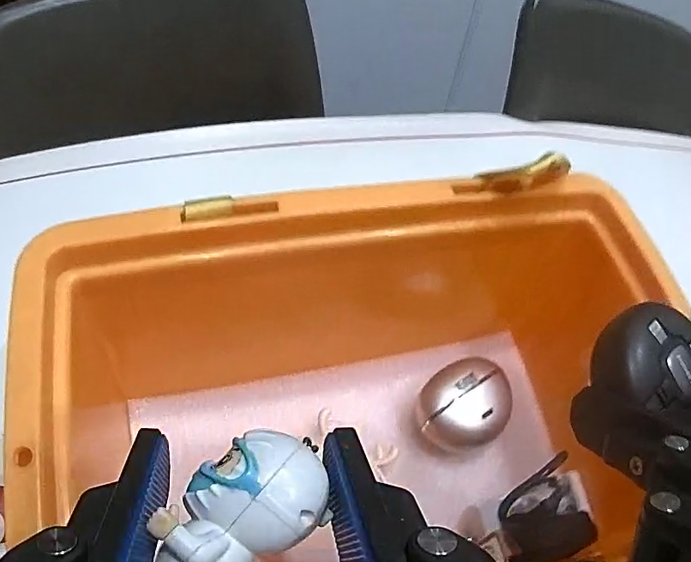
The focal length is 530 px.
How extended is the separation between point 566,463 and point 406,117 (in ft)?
1.166

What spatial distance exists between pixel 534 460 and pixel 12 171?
47.7 centimetres

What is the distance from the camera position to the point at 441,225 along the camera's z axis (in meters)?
0.239

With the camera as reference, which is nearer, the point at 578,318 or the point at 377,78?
the point at 578,318

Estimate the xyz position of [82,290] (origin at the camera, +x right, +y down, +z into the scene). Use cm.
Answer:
(-10.7, 0.3, 19.8)

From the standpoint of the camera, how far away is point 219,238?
20.7cm

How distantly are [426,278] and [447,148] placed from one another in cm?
26.5

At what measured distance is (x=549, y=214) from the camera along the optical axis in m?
0.259

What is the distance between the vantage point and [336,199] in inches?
8.66

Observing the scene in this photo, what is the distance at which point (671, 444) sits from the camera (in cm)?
10.8

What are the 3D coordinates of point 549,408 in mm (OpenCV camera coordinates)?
(134, 79, 317)

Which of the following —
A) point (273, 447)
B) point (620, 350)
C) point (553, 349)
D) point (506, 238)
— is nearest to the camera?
point (273, 447)

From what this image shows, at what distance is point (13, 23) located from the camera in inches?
14.80

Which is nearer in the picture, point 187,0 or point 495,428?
point 495,428

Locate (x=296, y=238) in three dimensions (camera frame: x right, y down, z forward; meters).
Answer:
(-0.020, -0.018, 0.219)

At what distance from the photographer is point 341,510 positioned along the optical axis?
9.8cm

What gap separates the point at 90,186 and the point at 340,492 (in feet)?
1.271

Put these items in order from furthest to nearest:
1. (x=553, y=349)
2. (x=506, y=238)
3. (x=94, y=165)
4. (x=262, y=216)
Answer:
(x=94, y=165) → (x=553, y=349) → (x=506, y=238) → (x=262, y=216)

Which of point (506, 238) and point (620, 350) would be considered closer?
point (620, 350)

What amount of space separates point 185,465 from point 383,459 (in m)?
0.113

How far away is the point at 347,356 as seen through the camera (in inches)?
12.27

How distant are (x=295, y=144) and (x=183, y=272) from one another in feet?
0.919

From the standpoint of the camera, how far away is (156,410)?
28.5 centimetres
